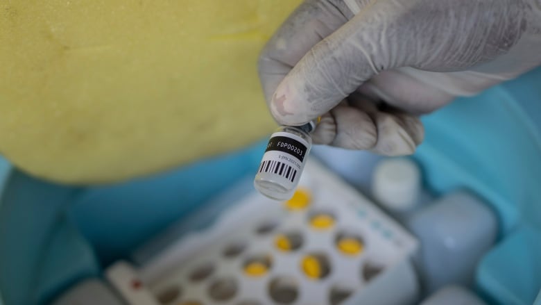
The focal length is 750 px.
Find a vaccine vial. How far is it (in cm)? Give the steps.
Location: (284, 161)
Edges: (267, 196), (306, 123)
Size in the image = sqrt((306 - 267)^2 + (196 - 123)^2) = 83 px
Physical size ≈ 3.1 cm
Distance from the camera = focal length * physical size / size in the image = 750 * 3.1 / 83 = 28.0 cm
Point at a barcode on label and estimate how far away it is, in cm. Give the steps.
Location: (278, 169)
Edges: (260, 165), (296, 174)
Size in the image = sqrt((296 - 260)^2 + (174 - 165)^2) = 37 px
Physical size ≈ 1.4 cm
Distance from the camera = focal length * physical size / size in the image = 750 * 1.4 / 37 = 28.4 cm
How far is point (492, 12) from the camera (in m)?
0.276
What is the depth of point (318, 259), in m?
0.394
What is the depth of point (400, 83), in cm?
32.6
